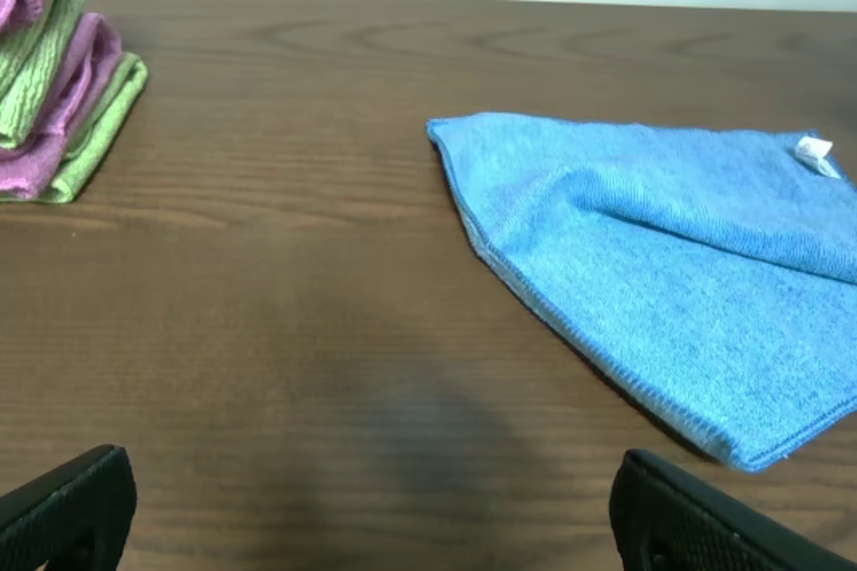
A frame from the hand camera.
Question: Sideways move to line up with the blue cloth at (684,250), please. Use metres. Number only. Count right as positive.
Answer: 0.185

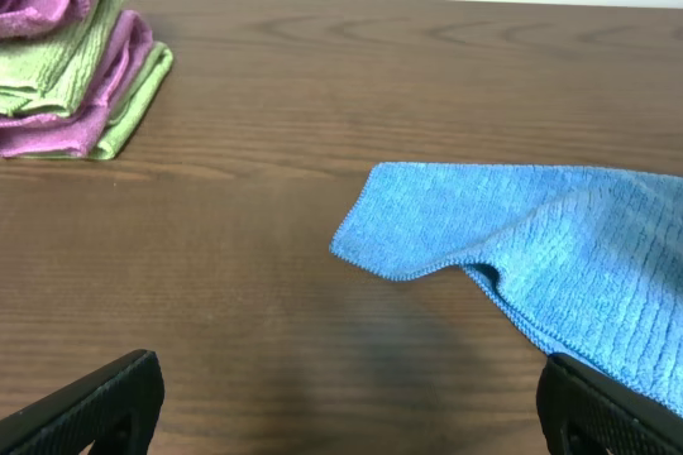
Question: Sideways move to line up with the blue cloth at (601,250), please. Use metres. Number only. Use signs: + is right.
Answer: 0.166

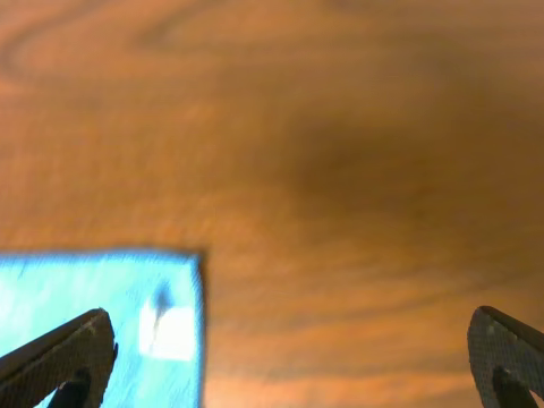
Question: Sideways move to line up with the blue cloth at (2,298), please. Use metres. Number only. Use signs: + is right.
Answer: -0.169

